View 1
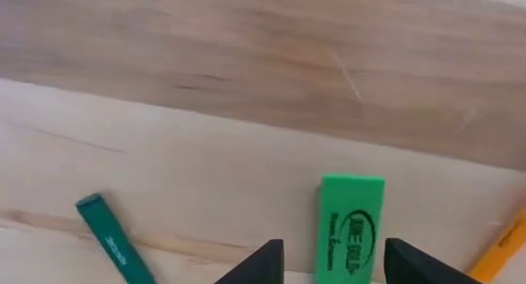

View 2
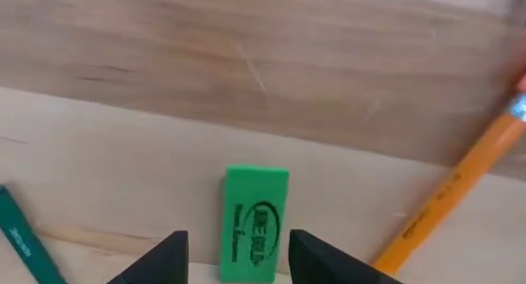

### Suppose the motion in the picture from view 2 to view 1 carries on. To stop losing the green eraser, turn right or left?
right

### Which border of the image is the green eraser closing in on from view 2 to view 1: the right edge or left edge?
right edge

